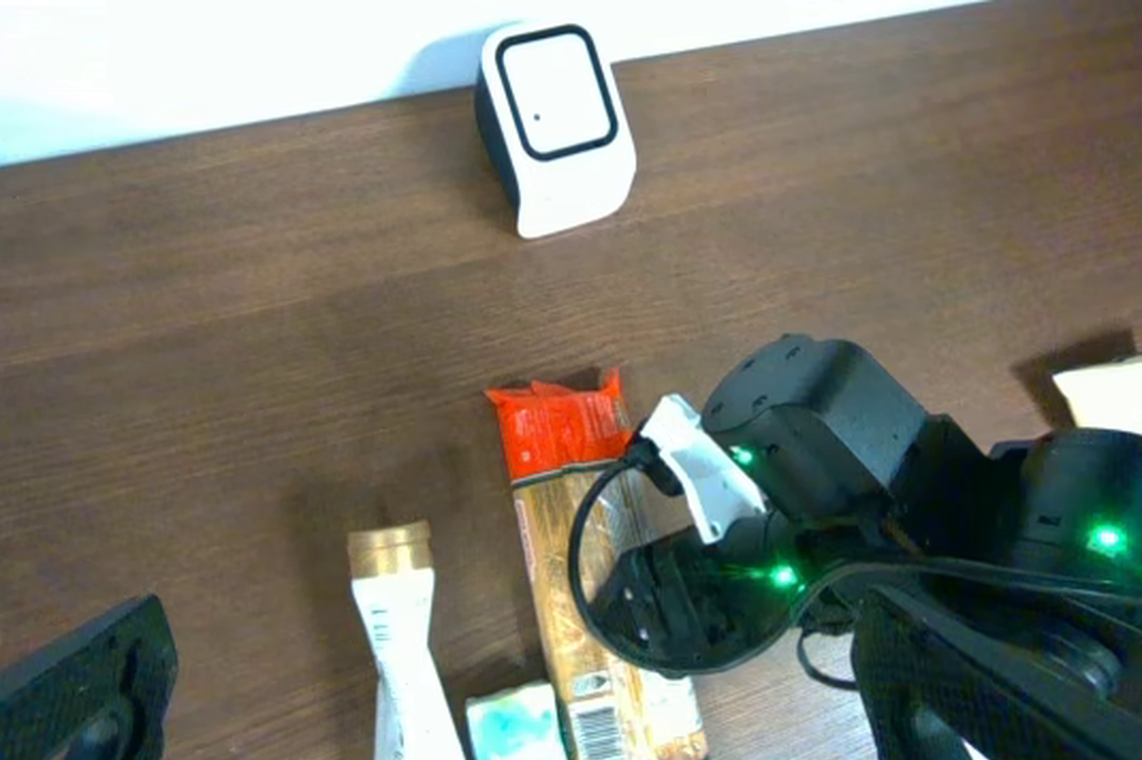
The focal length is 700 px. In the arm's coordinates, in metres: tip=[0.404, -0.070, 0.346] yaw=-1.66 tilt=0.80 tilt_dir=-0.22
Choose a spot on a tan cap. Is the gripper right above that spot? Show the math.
Tan cap: pixel (391, 551)
Where the gripper would land: (435, 623)
Gap right in the image ≈ -0.028 m
Gap up in the image ≈ 0.038 m
Image right, in the arm's axes = (cos(yaw), sin(yaw)) = (cos(-1.66), sin(-1.66)) = (-0.089, -0.996)
Image up, in the arm's axes = (-sin(yaw), cos(yaw)) = (0.996, -0.089)
Move = gap right × image right + gap up × image up = -0.028 × (-0.089, -0.996) + 0.038 × (0.996, -0.089) = (0.040, 0.025) m
Goal = tip + move = (0.404, -0.070) + (0.040, 0.025) = (0.444, -0.045) m
Length of the move = √(0.040² + 0.025²) = 0.047 m
Lined up (within 0.02 m)? 0.047 ≥ 0.02, so no
